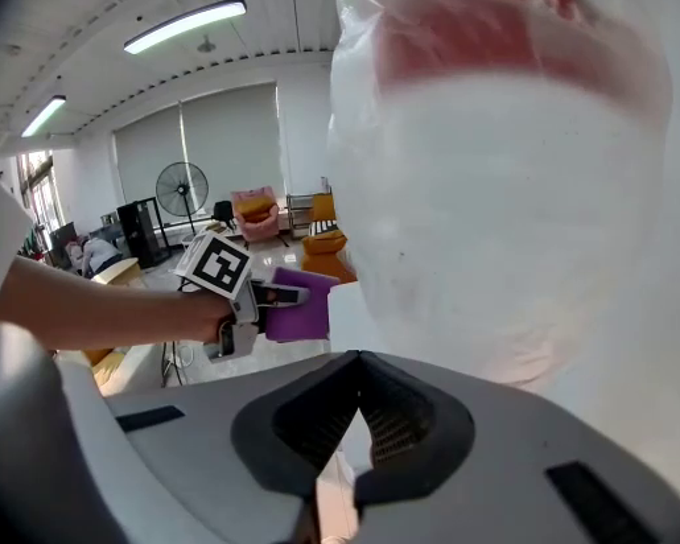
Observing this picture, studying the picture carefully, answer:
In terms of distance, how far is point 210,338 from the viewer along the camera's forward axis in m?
0.248

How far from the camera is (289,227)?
10.239ft

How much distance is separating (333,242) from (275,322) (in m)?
0.881

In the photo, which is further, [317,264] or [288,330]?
[317,264]

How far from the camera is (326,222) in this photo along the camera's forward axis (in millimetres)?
2397

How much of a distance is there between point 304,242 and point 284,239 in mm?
2108

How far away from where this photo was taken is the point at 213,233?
0.753 feet

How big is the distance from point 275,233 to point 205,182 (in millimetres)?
1301

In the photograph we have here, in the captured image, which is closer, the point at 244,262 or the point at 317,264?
the point at 244,262

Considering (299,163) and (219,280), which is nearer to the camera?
(219,280)

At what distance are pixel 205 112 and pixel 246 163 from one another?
1.191 m

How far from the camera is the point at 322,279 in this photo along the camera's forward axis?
14.42 inches

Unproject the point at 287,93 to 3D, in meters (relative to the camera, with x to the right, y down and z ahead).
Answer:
(-0.887, -2.675, 2.339)

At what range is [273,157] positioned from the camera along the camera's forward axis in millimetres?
2830

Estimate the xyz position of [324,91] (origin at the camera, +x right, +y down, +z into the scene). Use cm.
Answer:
(-31.6, -267.5, 232.2)

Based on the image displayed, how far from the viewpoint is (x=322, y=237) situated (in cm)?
115.8

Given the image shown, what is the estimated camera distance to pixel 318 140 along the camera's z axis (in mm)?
2647
